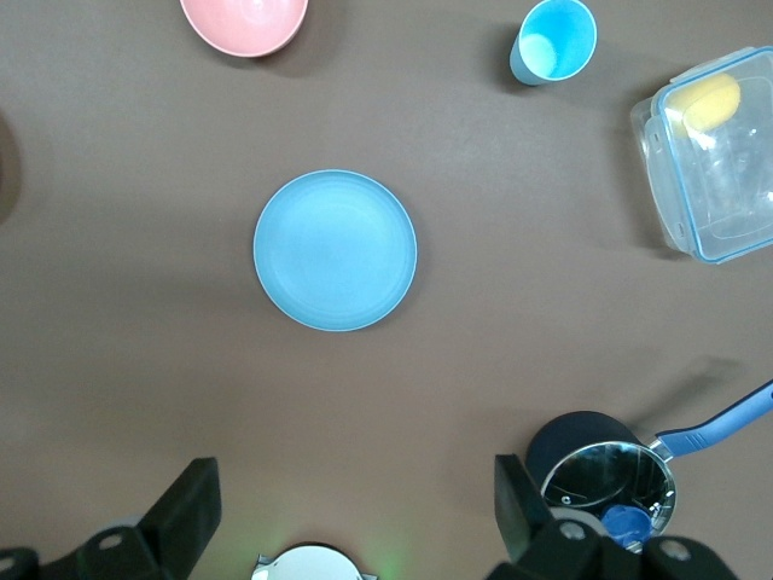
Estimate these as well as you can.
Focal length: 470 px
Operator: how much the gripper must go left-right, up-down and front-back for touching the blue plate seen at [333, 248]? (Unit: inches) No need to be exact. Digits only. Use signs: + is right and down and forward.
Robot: [-2, -3, 17]
